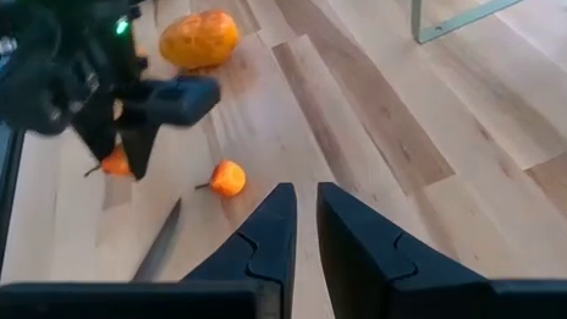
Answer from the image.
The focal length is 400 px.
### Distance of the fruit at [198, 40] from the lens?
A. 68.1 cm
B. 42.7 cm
B

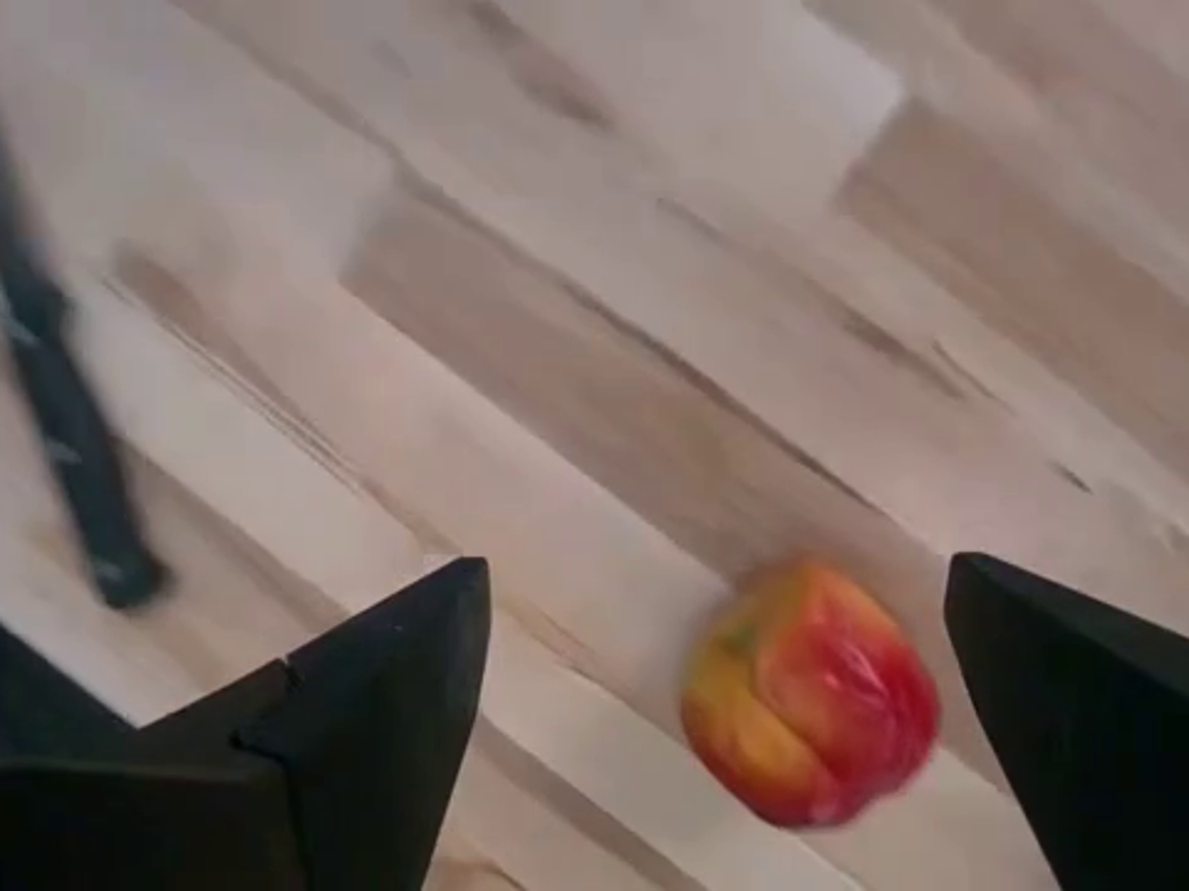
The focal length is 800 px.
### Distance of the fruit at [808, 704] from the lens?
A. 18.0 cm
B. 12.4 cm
A

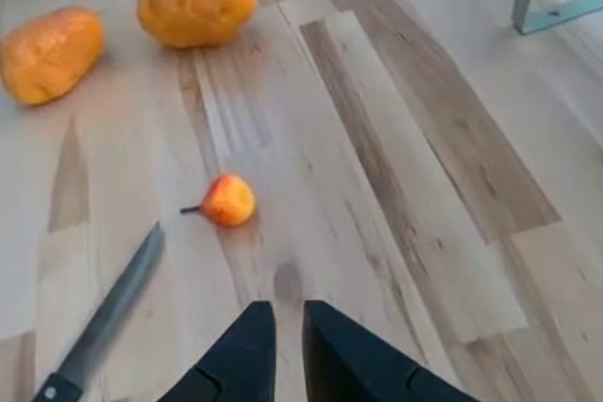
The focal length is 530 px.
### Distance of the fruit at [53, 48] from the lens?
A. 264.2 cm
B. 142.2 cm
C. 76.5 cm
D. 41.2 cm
D

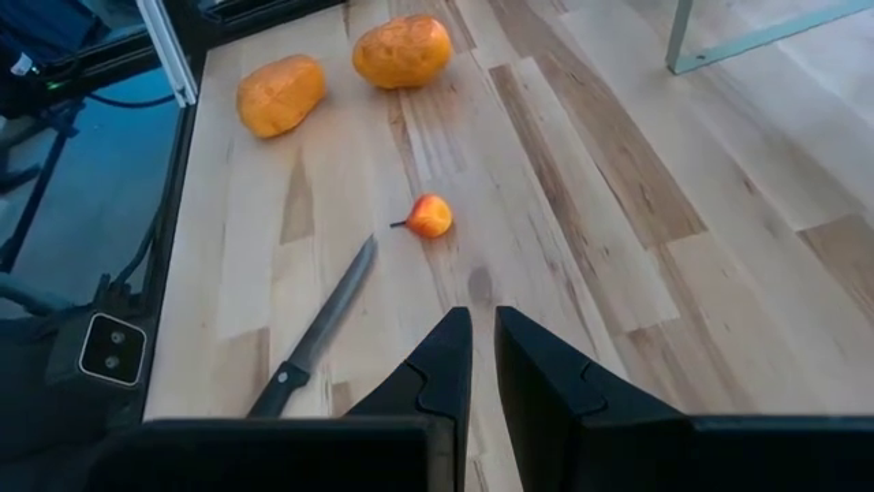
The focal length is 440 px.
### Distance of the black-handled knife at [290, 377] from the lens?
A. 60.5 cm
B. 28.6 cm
B

